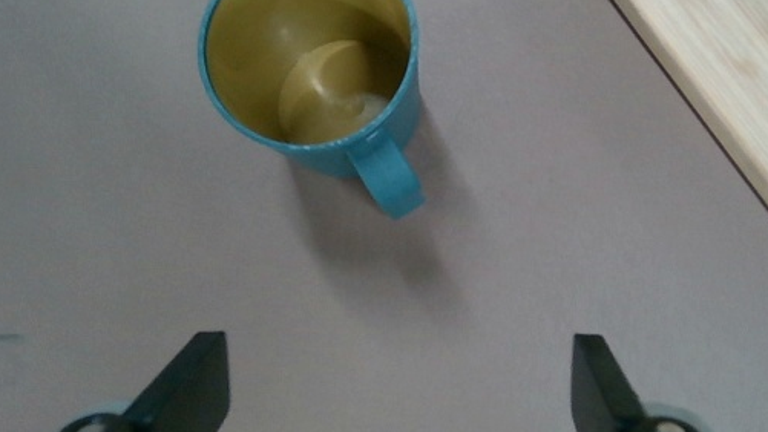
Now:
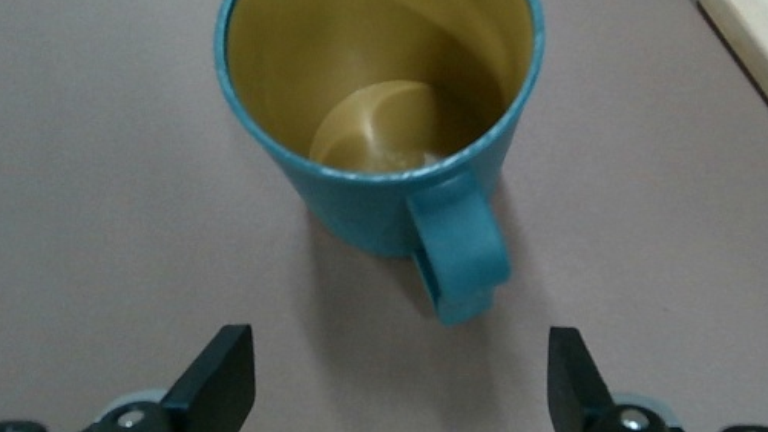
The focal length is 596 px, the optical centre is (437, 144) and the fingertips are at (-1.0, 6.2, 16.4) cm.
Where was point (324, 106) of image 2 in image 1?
[282, 74]
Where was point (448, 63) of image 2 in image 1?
[367, 26]
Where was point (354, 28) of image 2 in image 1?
[293, 17]
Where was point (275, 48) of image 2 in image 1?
[238, 53]
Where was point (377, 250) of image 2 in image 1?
[339, 173]
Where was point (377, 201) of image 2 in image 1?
[329, 154]
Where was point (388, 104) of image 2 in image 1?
[330, 63]
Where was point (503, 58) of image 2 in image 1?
[403, 27]
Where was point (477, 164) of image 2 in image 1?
[389, 121]
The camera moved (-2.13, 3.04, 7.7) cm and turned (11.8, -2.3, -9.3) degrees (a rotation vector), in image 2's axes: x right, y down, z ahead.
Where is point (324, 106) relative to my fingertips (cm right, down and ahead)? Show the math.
In image 1: (282, 74)
Lens distortion: small
Corrected for the turn = (282, 74) rotated by (-11.8, 2.3, 9.3) degrees = (311, 175)
Parallax in y = 175 - 106 = 69 px
Pixels from centre = 175 - 144 = 31 px
Depth = (focal length × move down - pixels from centre × move ahead) / parallax = (596 × 3.04 - 31 × 7.7) / 69 = (1811.84 - 238.7) / 69 = 1573.14 / 69 = 22.8 cm
Right of the camera = (x - centre x) × depth / focal length = (324 - 437) × 22.8 / 596 = -4.3 cm
Down from the camera = (y - centre y) × depth / focal length = (106 - 144) × 22.8 / 596 = -1.5 cm
Offset = (right, down, depth) - fingertips = (-4.3, -1.5, 22.8) - (-1.0, 6.2, 16.4) = (-3.3, -7.7, 6.4) cm
Is that point where the fingertips would close? no
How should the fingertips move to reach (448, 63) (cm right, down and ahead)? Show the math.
In image 1: (367, 26)
Lens distortion: small
Corrected for the turn = (367, 26) rotated by (-11.8, 2.3, 9.3) degrees = (402, 142)
Parallax in y = 142 - 63 = 79 px
Pixels from centre = 142 - 144 = -2 px
Depth = (focal length × move down - pixels from centre × move ahead) / parallax = (596 × 3.04 - (-2) × 7.7) / 79 = (1811.84 - (-15.4)) / 79 = 1827.24 / 79 = 23.1 cm
Right of the camera = (x - centre x) × depth / focal length = (448 - 437) × 23.1 / 596 = 0.4 cm
Down from the camera = (y - centre y) × depth / focal length = (63 - 144) × 23.1 / 596 = -3.1 cm
Offset = (right, down, depth) - fingertips = (0.4, -3.1, 23.1) - (-1.0, 6.2, 16.4) = (1.4, -9.3, 6.7) cm
Is that point where the fingertips would close? no
